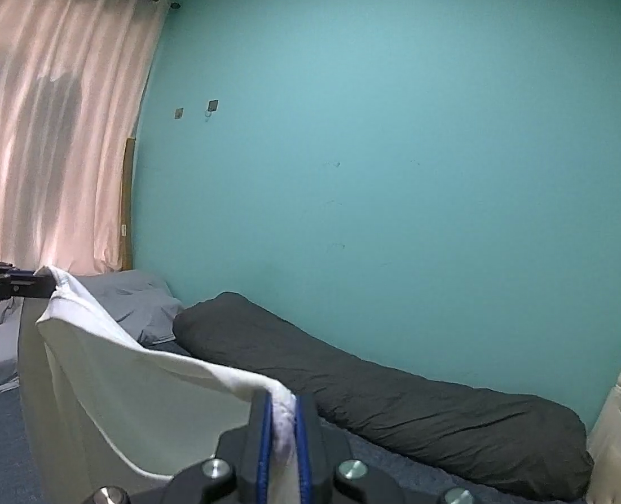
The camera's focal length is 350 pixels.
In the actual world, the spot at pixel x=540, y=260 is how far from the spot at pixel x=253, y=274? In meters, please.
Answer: 1.26 m
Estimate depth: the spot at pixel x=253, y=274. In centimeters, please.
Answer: 164 cm
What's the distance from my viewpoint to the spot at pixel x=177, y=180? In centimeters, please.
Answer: 188 cm
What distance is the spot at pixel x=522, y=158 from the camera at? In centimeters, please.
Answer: 108 cm
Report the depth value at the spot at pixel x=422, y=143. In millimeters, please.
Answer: 1268 mm
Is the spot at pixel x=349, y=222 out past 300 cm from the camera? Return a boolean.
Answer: false
